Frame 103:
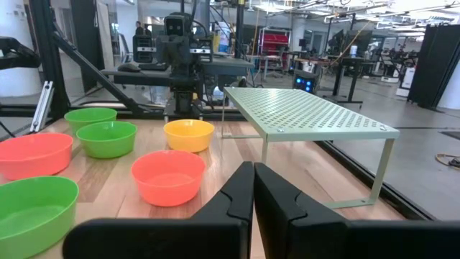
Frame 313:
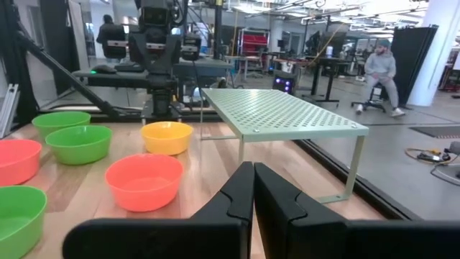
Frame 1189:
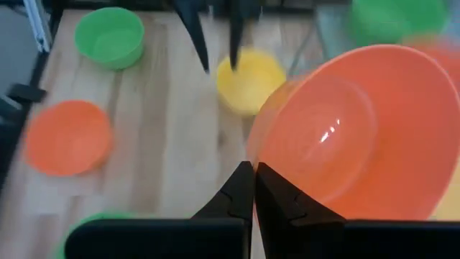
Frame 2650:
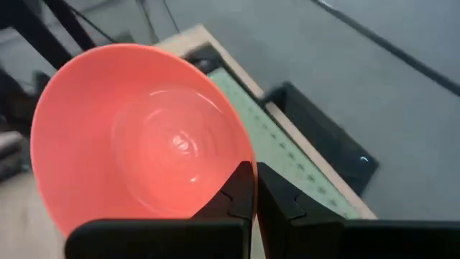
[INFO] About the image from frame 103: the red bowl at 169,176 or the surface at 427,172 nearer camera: the red bowl at 169,176
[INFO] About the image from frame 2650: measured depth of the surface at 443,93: 141 centimeters
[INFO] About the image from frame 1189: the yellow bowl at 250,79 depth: 44 centimeters
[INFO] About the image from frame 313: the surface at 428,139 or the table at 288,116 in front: the table at 288,116
